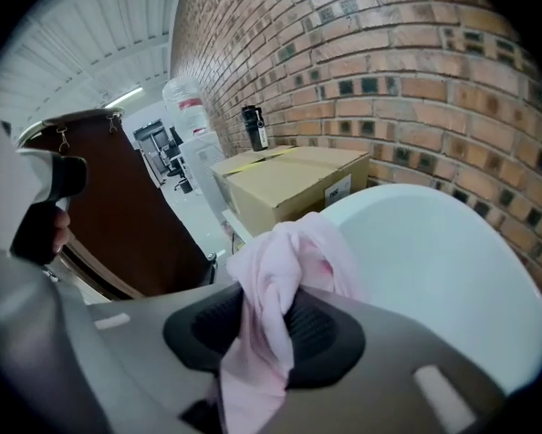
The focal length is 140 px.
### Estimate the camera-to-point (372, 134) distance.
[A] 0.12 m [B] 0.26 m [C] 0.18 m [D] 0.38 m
[D] 0.38 m

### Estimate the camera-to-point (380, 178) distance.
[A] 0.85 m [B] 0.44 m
[B] 0.44 m

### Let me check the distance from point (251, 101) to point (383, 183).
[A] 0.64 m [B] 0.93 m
[B] 0.93 m

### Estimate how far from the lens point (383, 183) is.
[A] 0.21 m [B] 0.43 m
[B] 0.43 m

